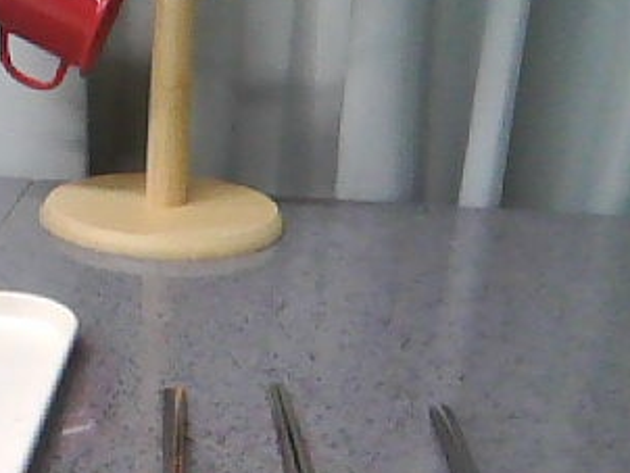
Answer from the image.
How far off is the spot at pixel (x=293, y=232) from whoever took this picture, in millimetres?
641 millimetres.

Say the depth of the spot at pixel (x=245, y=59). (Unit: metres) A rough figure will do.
0.70 metres.

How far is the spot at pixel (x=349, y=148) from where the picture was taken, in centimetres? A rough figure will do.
72 centimetres.

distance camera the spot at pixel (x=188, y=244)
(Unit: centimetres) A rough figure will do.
57 centimetres.

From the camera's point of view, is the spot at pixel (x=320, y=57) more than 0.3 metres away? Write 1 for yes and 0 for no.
1

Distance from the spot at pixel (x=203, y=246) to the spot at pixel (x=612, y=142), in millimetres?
311 millimetres.

